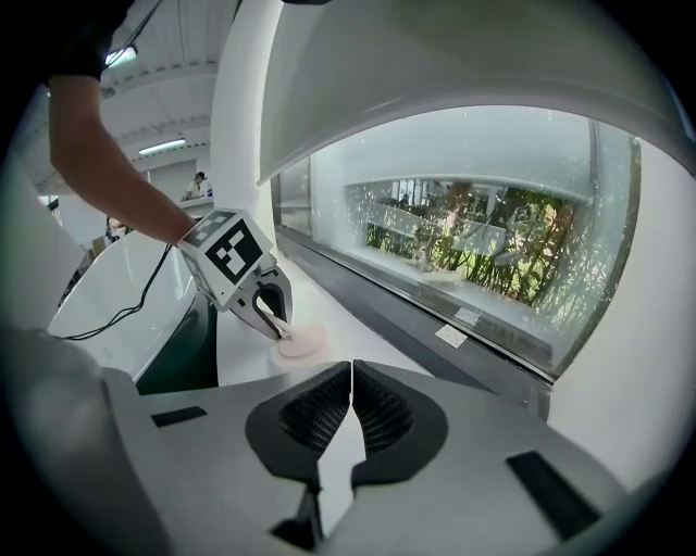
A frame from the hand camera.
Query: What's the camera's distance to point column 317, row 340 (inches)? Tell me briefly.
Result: Depth: 9.2 in.
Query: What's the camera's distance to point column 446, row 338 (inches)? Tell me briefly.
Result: Depth: 9.0 in.
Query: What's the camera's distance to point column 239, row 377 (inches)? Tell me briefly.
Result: Depth: 8.0 in.
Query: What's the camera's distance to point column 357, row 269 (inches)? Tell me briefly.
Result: Depth: 17.7 in.
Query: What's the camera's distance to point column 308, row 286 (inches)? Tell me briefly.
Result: Depth: 18.2 in.
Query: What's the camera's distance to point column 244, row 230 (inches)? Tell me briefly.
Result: Depth: 5.9 in.
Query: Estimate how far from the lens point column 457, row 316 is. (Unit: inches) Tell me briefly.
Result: 10.8 in from the camera.
